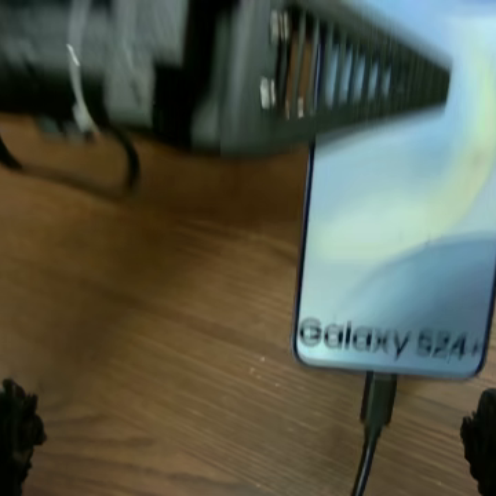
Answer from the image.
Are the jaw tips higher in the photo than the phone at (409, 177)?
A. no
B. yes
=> A. no
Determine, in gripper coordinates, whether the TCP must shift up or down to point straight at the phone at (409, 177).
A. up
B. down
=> A. up
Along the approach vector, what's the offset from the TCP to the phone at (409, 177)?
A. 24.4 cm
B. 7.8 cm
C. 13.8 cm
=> B. 7.8 cm
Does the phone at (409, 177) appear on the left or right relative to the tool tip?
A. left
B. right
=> B. right
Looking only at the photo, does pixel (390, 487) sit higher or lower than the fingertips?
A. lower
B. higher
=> A. lower
